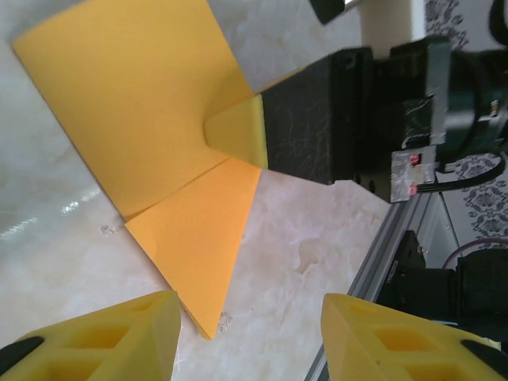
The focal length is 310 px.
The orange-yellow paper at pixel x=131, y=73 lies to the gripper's left.
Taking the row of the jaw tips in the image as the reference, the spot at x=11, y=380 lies below it.
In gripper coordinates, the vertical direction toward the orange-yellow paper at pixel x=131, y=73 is up.
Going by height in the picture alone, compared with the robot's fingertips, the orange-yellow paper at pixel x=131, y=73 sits higher.
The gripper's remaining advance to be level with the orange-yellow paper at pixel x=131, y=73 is 10.0 centimetres.
